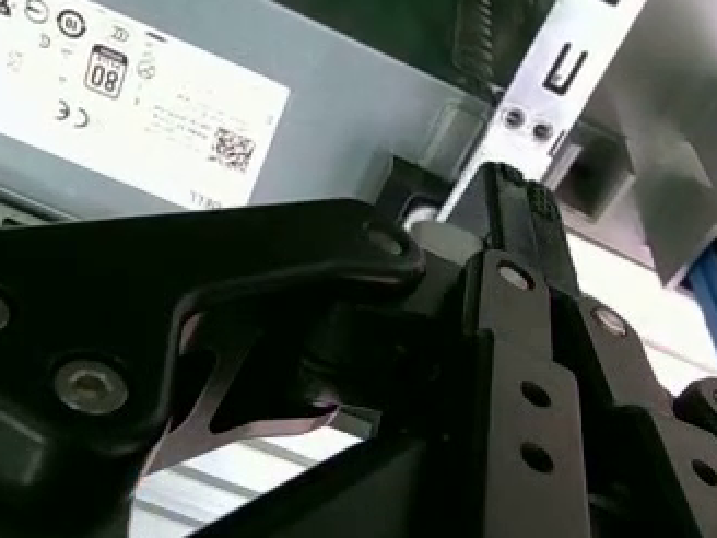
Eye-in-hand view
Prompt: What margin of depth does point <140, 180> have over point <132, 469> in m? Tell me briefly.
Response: 0.153 m.

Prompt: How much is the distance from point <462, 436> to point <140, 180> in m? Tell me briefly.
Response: I get 0.161 m.

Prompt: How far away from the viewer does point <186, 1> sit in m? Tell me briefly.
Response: Point <186, 1> sits about 0.202 m away.

